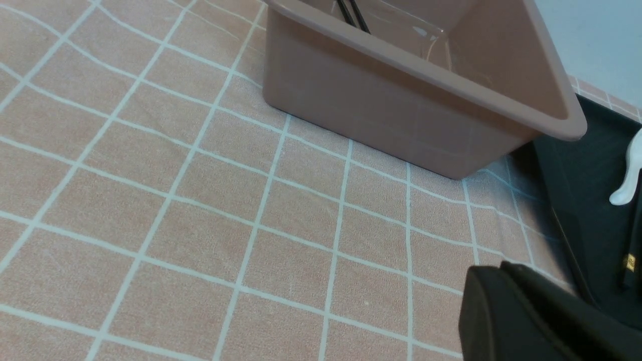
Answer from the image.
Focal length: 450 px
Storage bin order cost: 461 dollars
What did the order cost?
The order cost 461 dollars.
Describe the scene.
A brownish open bin with some dark, thin items inside sits on a surface covered in a tan and white grid pattern. To the right is a black tray holding a white spoon-like item and a dark item. Part of a dark gripper shows at the lower right.
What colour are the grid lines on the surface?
The grid lines are whitish.
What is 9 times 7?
9 times 7 is 63.
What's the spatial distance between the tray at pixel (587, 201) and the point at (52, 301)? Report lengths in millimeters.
396
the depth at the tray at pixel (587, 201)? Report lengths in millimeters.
391
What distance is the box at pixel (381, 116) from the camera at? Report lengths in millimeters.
293
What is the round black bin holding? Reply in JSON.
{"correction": "The bin is brownish and rectangular, not round and black", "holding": "dark, thin items"}
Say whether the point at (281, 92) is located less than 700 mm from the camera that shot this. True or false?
true
